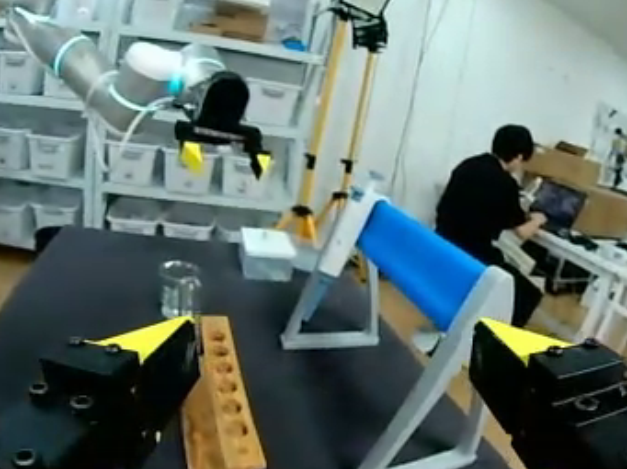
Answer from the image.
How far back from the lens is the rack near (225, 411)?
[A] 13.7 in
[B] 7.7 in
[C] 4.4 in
[A]
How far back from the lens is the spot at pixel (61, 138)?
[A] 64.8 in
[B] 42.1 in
[A]
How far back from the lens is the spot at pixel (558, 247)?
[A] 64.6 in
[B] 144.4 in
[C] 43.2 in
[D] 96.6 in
[A]
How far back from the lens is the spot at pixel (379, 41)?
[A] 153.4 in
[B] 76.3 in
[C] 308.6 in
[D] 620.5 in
[B]
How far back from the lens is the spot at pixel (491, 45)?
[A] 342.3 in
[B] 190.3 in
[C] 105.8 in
[C]
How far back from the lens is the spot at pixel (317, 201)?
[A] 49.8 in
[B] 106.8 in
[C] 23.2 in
[B]
